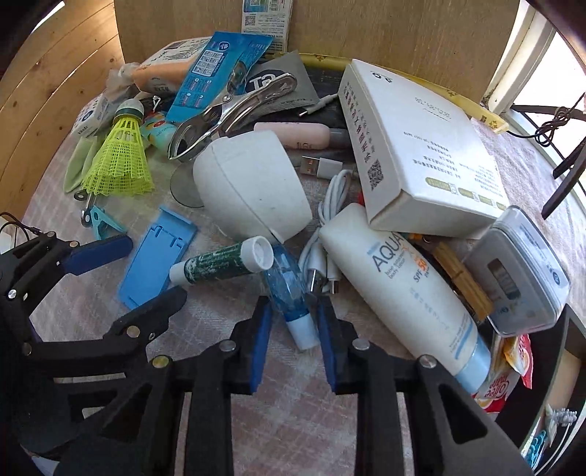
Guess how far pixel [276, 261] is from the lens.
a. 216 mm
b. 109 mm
b.
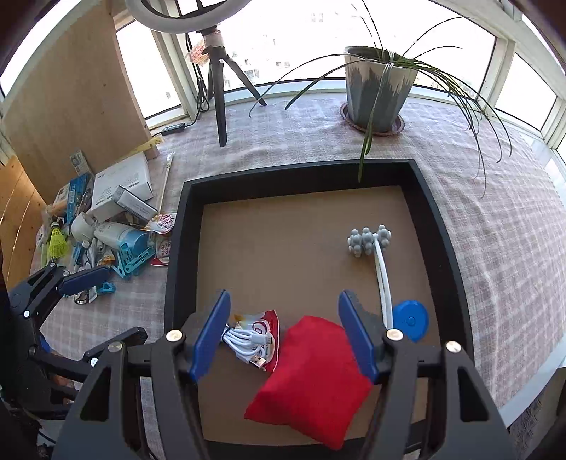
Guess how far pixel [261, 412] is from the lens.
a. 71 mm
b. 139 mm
b.
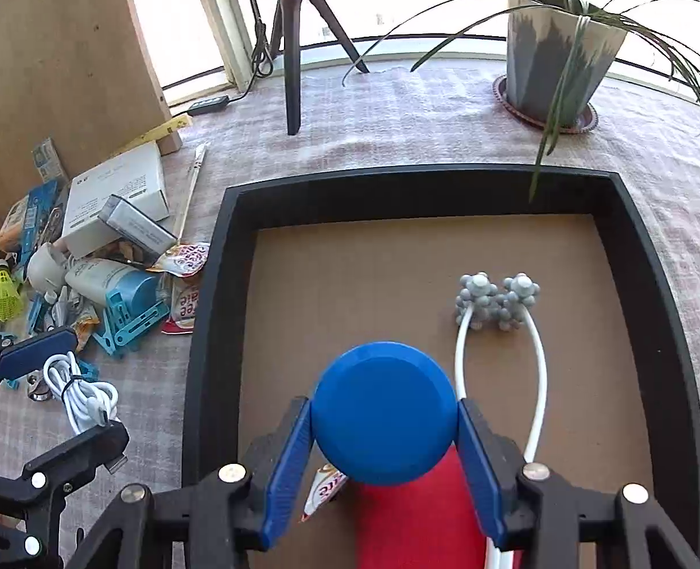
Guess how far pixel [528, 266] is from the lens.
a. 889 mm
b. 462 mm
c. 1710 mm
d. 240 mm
d.
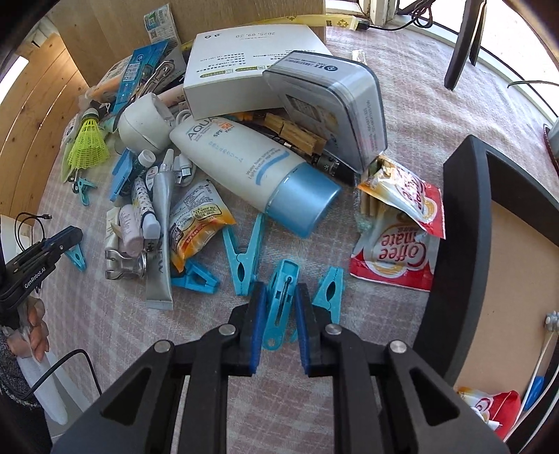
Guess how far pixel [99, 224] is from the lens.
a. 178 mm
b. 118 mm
a.
